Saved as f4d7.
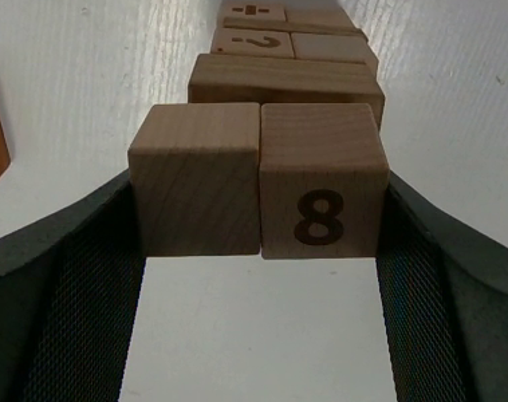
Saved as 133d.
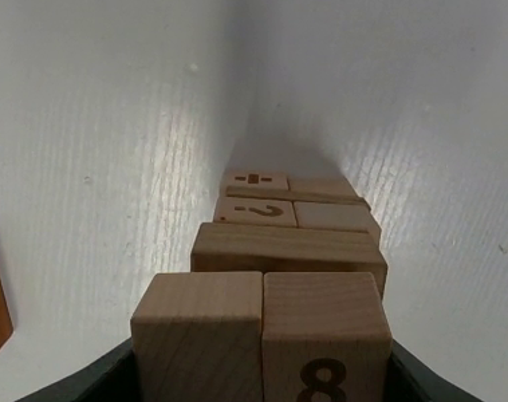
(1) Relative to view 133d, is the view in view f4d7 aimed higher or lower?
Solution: lower
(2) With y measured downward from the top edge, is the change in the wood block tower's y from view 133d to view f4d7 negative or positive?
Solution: negative
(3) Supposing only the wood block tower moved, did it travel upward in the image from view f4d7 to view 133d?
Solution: no
